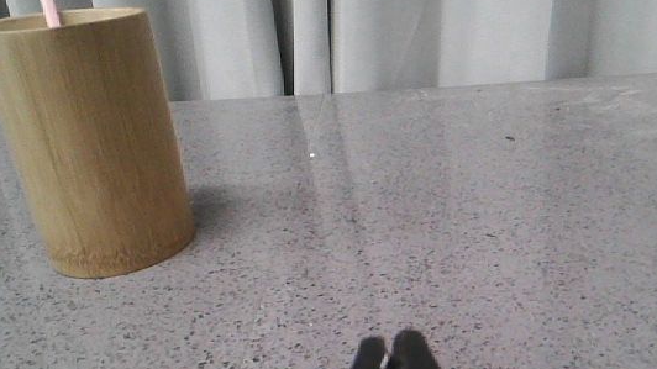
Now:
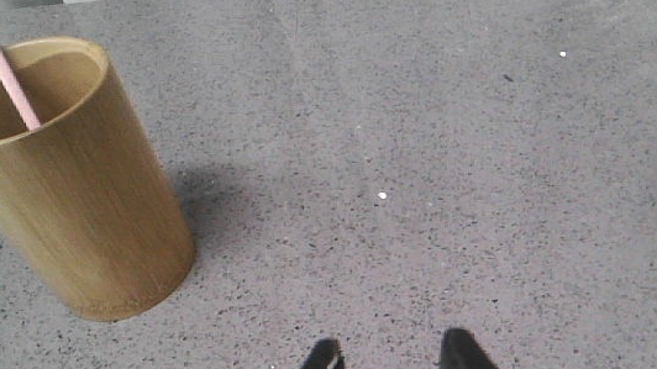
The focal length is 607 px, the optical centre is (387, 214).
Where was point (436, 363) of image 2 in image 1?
[432, 306]
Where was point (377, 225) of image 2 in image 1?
[378, 219]
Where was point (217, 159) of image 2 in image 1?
[229, 182]
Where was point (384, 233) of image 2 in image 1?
[385, 224]
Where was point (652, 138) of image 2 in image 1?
[651, 169]
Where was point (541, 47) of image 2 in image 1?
[540, 122]
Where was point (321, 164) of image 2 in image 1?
[328, 186]
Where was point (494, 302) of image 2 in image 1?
[496, 266]
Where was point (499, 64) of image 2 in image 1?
[501, 131]
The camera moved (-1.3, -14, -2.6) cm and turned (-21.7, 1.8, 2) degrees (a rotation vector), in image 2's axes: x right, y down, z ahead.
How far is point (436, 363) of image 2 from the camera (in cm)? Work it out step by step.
In image 1: (432, 306)
Lens distortion: small
Corrected for the turn = (432, 306) rotated by (21.7, -1.8, -2) degrees = (412, 72)
Disparity in y = 72 - 363 = -291 px
Pixels from centre = 72 - 214 = -142 px
Depth = (focal length × move down - pixels from centre × move ahead) / disparity = (607 × (-14) - (-142) × (-2.6)) / (-291) = (-8498 - 369.2) / (-291) = -8867.2 / (-291) = 30.5 cm
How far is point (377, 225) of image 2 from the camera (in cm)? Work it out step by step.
In image 1: (378, 219)
Lens distortion: small
Corrected for the turn = (378, 219) rotated by (21.7, -1.8, -2) degrees = (353, -21)
Disparity in y = -21 - 225 = -246 px
Pixels from centre = -21 - 214 = -235 px
Depth = (focal length × move down - pixels from centre × move ahead) / disparity = (607 × (-14) - (-235) × (-2.6)) / (-246) = (-8498 - 611) / (-246) = -9109 / (-246) = 37.0 cm
